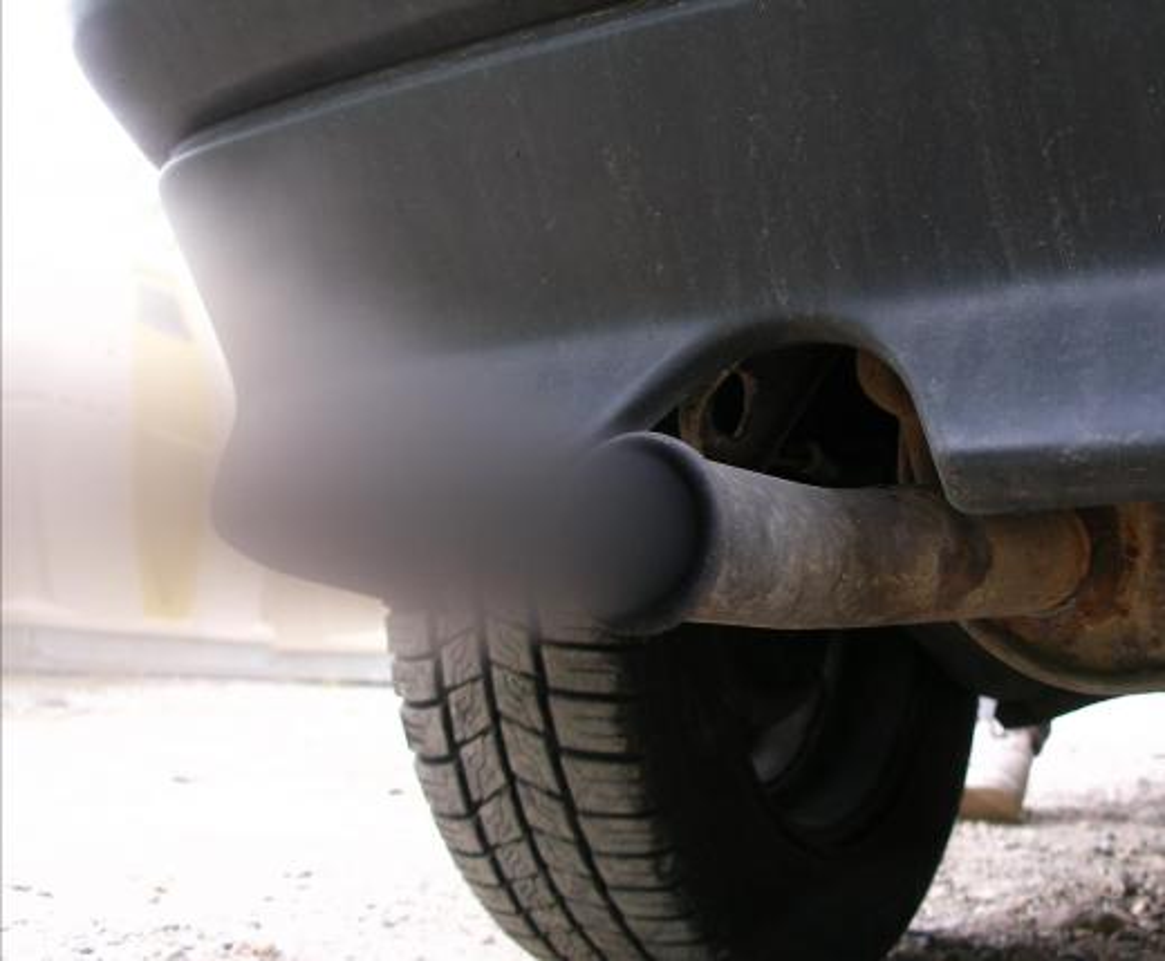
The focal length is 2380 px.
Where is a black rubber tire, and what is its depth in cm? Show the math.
Location: (668, 791)
Edge pixels: (408, 738), (942, 845)
Size in pixels = √((942 - 408)² + (845 - 738)²) = 545 px
Actual size ≈ 40.0 cm
Depth = focal length · actual size / size in pixels = 2380 · 40.0 / 545 = 174.7 cm
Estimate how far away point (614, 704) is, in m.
1.642
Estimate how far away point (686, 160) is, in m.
1.363
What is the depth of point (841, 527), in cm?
128.6
